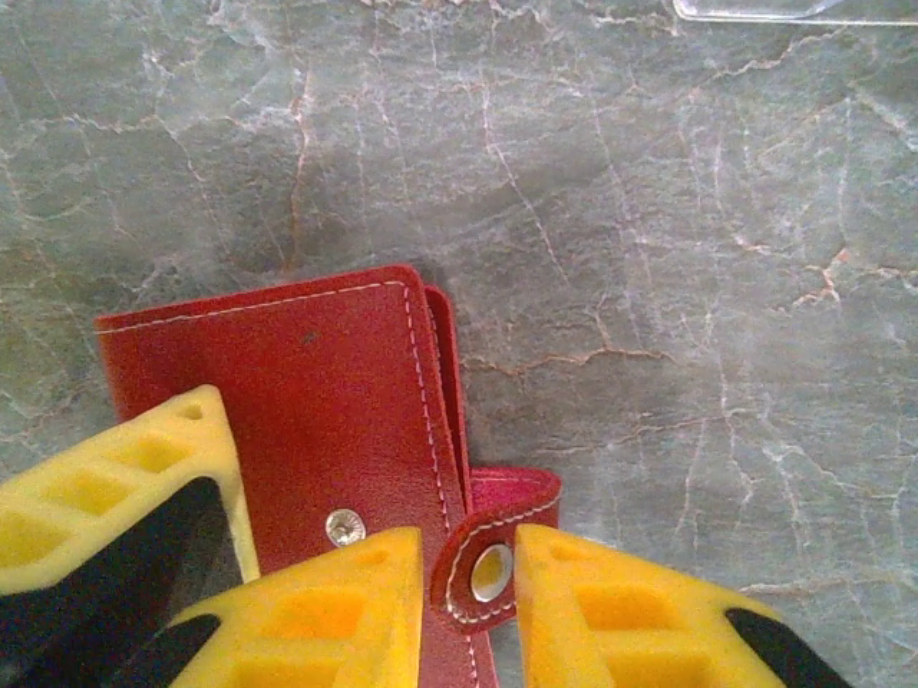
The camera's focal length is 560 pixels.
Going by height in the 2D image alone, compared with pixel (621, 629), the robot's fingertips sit higher.
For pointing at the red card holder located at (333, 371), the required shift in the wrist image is up.
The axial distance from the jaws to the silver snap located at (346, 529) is 2.0 centimetres.
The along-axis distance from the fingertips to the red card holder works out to 3.0 centimetres.
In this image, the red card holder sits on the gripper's left.
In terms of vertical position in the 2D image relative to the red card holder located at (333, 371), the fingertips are further down.
